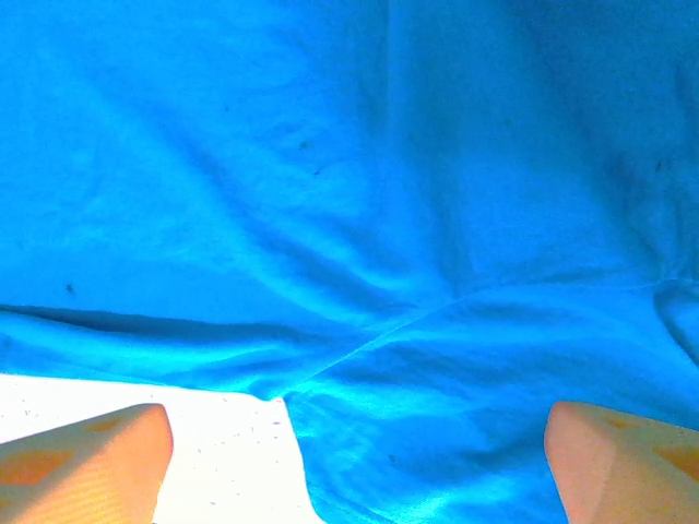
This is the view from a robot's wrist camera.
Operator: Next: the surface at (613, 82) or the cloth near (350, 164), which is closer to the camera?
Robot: the surface at (613, 82)
